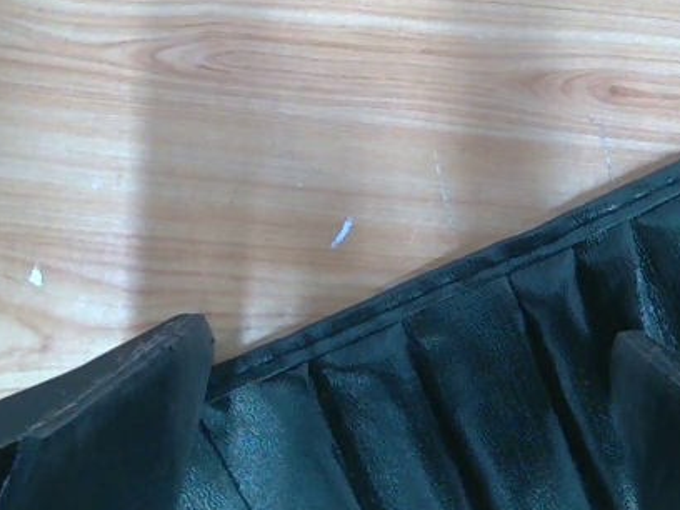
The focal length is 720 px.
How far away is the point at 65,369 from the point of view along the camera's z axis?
159 millimetres

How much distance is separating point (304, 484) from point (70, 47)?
0.101 meters

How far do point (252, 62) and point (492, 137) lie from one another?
51mm

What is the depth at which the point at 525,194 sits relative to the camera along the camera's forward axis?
14.9 centimetres

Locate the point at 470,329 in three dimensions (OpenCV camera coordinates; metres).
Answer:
(0.028, 0.016, 0.150)

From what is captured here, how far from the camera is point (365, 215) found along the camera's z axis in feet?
0.497

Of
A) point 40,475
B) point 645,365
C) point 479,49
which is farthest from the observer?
point 479,49

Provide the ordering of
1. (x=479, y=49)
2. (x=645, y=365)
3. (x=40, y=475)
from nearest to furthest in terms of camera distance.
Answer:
1. (x=40, y=475)
2. (x=645, y=365)
3. (x=479, y=49)

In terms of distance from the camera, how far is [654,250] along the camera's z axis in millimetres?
146

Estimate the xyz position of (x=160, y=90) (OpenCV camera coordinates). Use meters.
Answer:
(-0.036, -0.033, 0.149)

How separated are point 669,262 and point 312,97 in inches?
3.24

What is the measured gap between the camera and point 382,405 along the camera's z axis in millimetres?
152

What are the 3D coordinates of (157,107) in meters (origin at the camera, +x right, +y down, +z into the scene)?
(-0.037, -0.030, 0.150)

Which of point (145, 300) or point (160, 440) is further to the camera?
point (145, 300)

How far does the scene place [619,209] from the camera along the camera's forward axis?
0.147m

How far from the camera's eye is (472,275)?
15.0cm

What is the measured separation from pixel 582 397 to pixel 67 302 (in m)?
0.111

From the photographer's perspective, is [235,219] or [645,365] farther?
[235,219]

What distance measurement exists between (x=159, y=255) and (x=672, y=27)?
4.62 inches

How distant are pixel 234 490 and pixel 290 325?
0.036 metres

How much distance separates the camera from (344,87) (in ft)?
0.485

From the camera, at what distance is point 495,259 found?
149 millimetres

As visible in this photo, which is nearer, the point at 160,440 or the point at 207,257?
the point at 160,440
